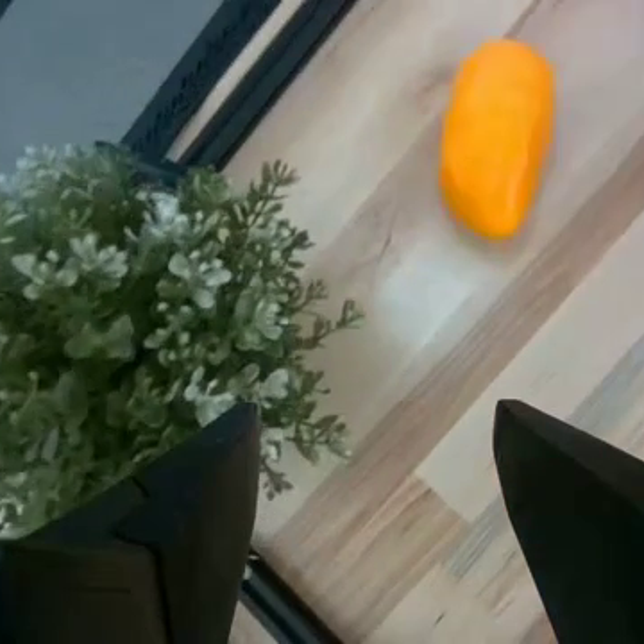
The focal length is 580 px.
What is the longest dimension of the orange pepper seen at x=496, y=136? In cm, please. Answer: approximately 10.7 cm
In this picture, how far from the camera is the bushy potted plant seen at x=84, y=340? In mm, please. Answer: approximately 181 mm
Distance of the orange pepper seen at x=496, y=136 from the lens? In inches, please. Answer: approximately 12.0 in
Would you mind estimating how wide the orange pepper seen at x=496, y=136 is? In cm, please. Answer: approximately 5.8 cm
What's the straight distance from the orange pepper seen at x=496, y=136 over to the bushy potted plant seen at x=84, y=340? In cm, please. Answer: approximately 23.2 cm
